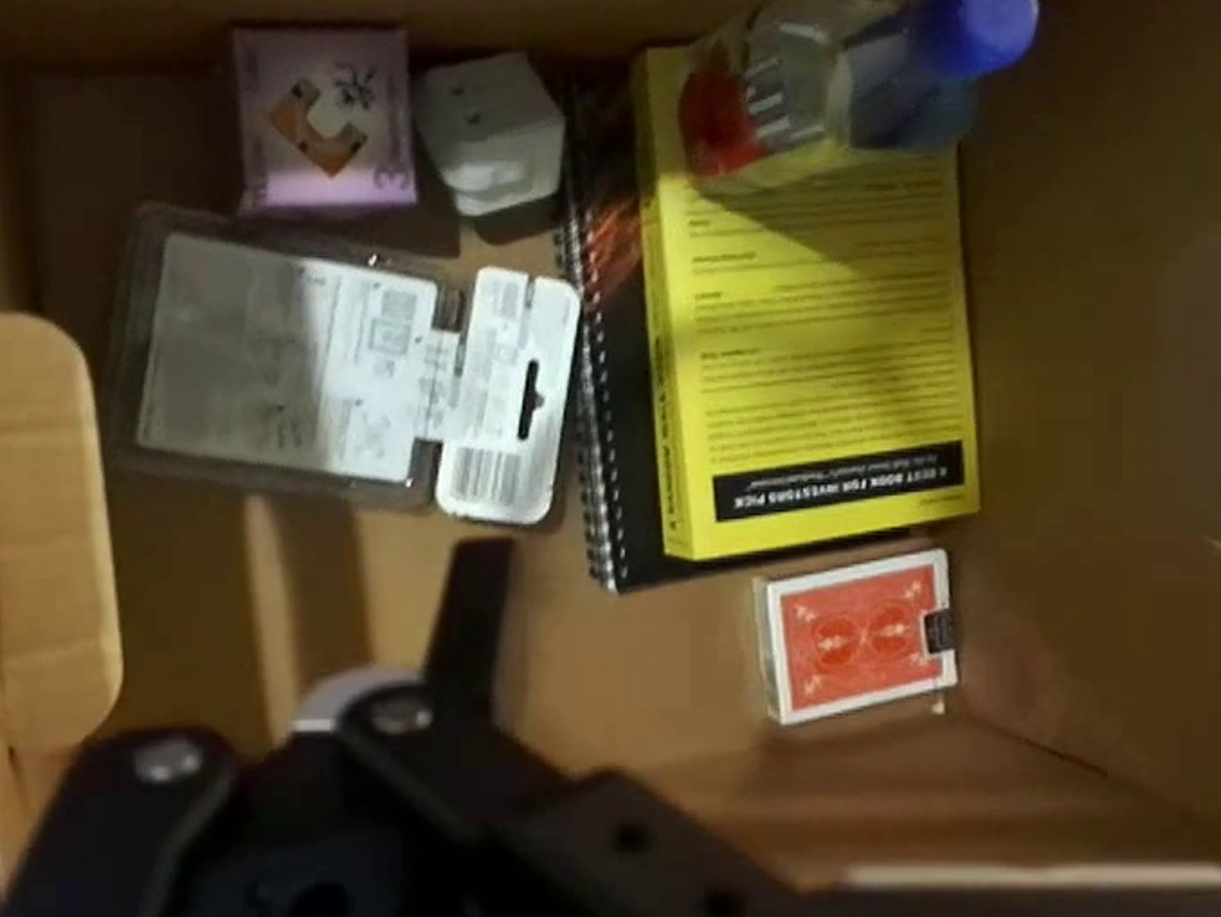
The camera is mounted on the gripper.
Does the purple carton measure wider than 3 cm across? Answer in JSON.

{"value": true}

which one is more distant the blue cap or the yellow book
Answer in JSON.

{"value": "yellow book"}

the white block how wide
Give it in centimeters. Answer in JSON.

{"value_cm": 5.5}

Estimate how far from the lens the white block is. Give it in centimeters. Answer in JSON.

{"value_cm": 49.6}

